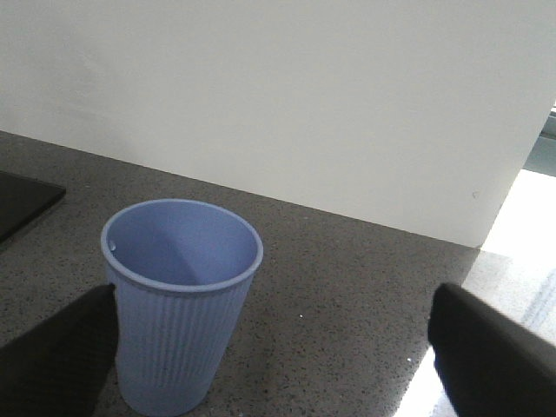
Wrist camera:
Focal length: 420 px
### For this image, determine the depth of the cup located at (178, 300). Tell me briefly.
7.7 in.

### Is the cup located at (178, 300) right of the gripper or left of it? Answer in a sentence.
I'm going with left.

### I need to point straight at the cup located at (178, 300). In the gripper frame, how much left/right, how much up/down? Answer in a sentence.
The gripper should go 1.8 in left and 1.6 in down.

